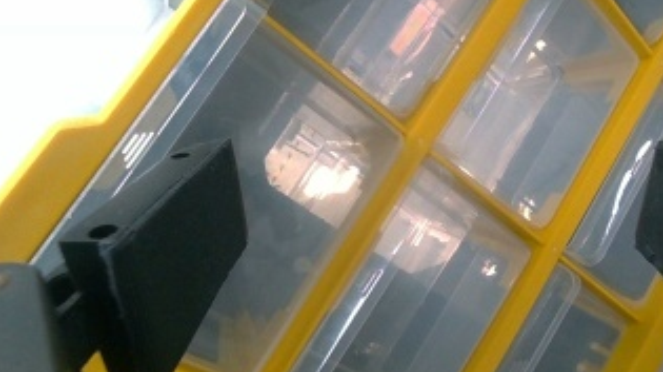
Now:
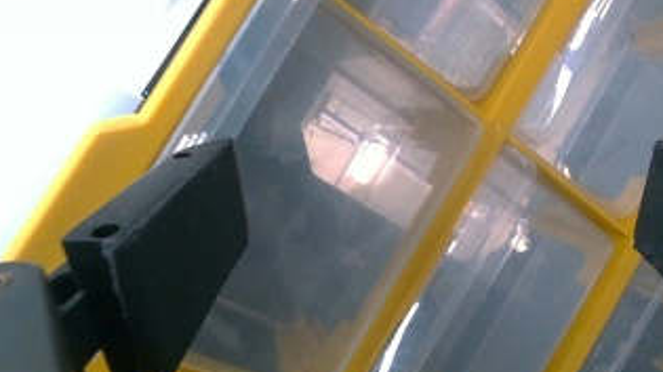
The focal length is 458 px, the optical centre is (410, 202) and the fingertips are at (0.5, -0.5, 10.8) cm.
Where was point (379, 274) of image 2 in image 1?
[310, 268]
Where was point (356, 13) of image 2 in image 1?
[300, 44]
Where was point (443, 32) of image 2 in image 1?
[377, 61]
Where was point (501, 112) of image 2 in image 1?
[424, 129]
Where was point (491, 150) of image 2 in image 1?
[414, 161]
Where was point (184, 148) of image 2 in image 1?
[133, 144]
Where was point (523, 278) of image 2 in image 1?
[449, 279]
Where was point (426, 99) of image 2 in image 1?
[362, 117]
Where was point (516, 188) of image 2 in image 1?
[442, 197]
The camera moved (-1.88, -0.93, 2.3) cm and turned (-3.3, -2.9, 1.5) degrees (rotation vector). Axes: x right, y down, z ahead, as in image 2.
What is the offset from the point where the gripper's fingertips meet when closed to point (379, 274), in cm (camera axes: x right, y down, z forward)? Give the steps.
Match in image 1: (310, 268)
Lens distortion: small
Corrected for the turn = (310, 268) rotated by (3.3, 2.9, -1.5) degrees = (336, 243)
Shift in x = 336 - 379 = -43 px
Pixels from centre = 336 - 410 = -74 px
Depth = (focal length * move right - pixels from centre * move ahead) / shift = (458 * (-1.88) - (-74) * 2.3) / (-43) = (-861.04 - (-170.2)) / (-43) = -690.84 / (-43) = 16.1 cm
Right of the camera = (x - centre x) * depth / focal length = (379 - 410) * 16.1 / 458 = -1.1 cm
Down from the camera = (y - centre y) * depth / focal length = (274 - 202) * 16.1 / 458 = 2.5 cm
Offset = (right, down, depth) - fingertips = (-1.1, 2.5, 16.1) - (0.5, -0.5, 10.8) = (-1.6, 3.0, 5.3) cm
Between the fingers? no
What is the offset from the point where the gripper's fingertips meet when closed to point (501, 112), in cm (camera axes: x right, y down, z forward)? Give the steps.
Match in image 1: (424, 129)
Lens distortion: small
Corrected for the turn = (424, 129) rotated by (3.3, 2.9, -1.5) degrees = (445, 101)
Shift in x = 445 - 501 = -56 px
Pixels from centre = 445 - 410 = 35 px
Depth = (focal length * move right - pixels from centre * move ahead) / shift = (458 * (-1.88) - 35 * 2.3) / (-56) = (-861.04 - 80.5) / (-56) = -941.54 / (-56) = 16.8 cm
Right of the camera = (x - centre x) * depth / focal length = (501 - 410) * 16.8 / 458 = 3.3 cm
Down from the camera = (y - centre y) * depth / focal length = (112 - 202) * 16.8 / 458 = -3.3 cm
Offset = (right, down, depth) - fingertips = (3.3, -3.3, 16.8) - (0.5, -0.5, 10.8) = (2.8, -2.8, 6.0) cm
Between the fingers? no
